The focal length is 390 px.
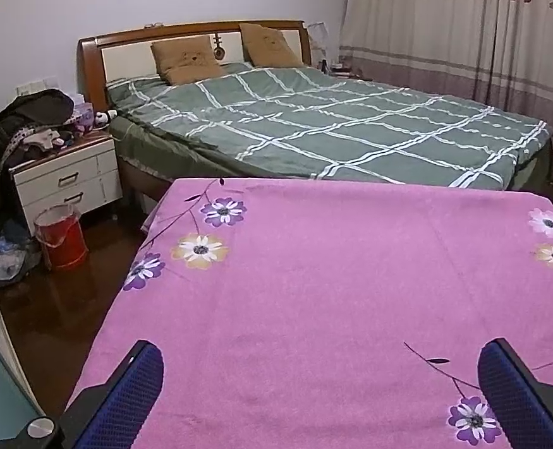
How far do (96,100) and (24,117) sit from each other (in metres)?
0.547

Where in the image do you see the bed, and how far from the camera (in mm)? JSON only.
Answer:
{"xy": [332, 126], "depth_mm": 1637}

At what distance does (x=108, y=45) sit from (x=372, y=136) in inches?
66.03

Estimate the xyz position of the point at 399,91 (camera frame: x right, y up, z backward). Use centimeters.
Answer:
(83.4, 93.1, -248.4)

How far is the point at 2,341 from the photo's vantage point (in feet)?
4.037

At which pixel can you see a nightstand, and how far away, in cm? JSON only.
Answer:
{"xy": [67, 177], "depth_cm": 179.1}

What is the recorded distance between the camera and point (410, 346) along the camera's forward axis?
33.5cm

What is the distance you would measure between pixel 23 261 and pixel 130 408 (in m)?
2.021

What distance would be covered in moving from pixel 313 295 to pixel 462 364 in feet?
0.558

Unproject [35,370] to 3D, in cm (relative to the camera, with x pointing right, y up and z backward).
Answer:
(-94.1, -53.9, -120.3)

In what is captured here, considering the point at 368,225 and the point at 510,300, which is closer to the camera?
the point at 510,300

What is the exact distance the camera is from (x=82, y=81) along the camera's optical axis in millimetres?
2045

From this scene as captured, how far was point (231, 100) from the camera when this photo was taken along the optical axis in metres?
2.095

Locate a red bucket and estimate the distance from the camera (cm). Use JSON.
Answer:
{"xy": [62, 237], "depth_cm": 166.5}

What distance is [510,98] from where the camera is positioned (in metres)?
2.615

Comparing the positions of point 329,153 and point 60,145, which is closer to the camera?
point 329,153

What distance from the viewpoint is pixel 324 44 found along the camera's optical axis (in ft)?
11.099

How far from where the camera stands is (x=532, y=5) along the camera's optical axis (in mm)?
2203

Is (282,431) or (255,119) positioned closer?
(282,431)

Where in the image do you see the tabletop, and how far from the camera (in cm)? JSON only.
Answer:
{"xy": [351, 328], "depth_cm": 35.9}

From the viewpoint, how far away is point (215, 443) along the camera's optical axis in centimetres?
25.5
